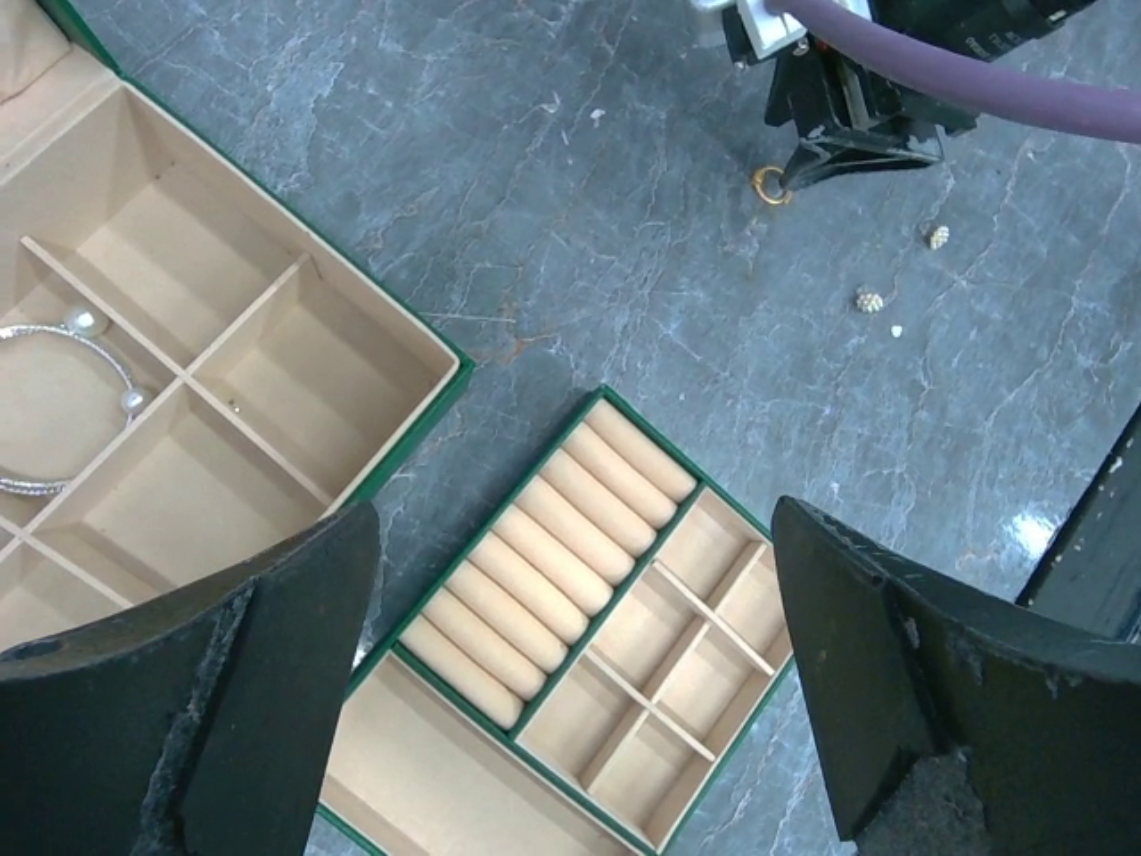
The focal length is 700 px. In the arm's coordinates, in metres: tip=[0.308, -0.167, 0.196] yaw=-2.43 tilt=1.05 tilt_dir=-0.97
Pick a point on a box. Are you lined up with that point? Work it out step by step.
Box: at (560, 699)
Where the gripper would land if lowered straight down: (507, 532)
Error right in the picture ≈ 0.025 m
Error up in the picture ≈ -0.076 m
Picture right, in the arm's axes = (cos(yaw), sin(yaw)) = (cos(-2.43), sin(-2.43)) = (-0.757, -0.653)
Picture up, in the arm's axes = (-sin(yaw), cos(yaw)) = (0.653, -0.757)
Move = error right × picture right + error up × picture up = 0.025 × (-0.757, -0.653) + (-0.076) × (0.653, -0.757) = (-0.069, 0.041) m
Target = tip + move = (0.308, -0.167) + (-0.069, 0.041) = (0.239, -0.126) m
Distance to move = √((-0.069)² + 0.041²) = 0.080 m
Lined up (within 0.02 m)? 0.080 ≥ 0.02, so no
